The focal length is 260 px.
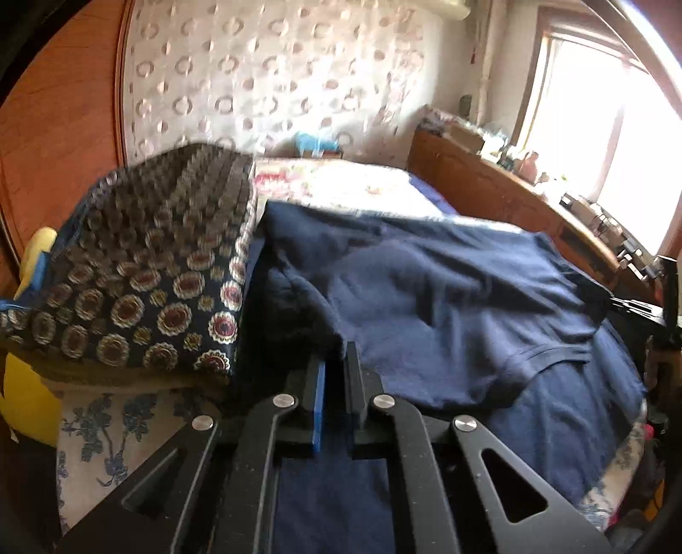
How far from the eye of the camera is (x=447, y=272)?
23.7cm

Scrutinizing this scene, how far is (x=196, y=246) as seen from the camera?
0.450 ft

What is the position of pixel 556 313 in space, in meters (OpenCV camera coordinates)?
(0.270, 0.031, 0.236)

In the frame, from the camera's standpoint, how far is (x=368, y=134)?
1.789 metres

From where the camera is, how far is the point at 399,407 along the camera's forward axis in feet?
0.233

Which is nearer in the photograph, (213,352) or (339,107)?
(213,352)

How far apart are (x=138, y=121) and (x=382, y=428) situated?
85.12 inches

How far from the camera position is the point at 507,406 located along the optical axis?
14.2 centimetres

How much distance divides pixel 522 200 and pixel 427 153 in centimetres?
92.8

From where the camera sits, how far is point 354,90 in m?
1.525

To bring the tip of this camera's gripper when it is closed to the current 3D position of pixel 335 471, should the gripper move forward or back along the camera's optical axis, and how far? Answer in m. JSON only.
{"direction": "back", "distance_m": 0.023}

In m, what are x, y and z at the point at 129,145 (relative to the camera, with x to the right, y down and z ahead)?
(-1.495, -1.040, 1.273)

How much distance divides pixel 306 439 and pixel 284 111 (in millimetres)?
1975

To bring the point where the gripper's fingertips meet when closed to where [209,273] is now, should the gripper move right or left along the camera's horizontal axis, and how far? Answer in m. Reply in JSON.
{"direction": "left", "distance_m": 0.064}

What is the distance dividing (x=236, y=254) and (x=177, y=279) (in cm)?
4.3

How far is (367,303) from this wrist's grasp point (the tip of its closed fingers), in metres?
0.074

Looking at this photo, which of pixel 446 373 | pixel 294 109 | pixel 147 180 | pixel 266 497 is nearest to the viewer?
pixel 266 497

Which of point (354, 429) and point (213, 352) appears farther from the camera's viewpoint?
point (213, 352)

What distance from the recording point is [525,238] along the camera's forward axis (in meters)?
0.376

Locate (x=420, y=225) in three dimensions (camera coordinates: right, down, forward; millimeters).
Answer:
(106, -77, 309)

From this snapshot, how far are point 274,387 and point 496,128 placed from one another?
7.474 feet

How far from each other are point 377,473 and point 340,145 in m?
2.061

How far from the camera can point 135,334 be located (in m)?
0.089

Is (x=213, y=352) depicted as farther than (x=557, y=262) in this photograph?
No

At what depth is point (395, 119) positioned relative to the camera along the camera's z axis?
175.5 centimetres

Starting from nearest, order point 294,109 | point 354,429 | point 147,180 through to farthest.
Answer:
point 354,429 → point 147,180 → point 294,109

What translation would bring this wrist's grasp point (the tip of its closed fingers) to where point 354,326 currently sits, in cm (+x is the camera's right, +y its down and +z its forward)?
(1.4, -0.8, 5.1)
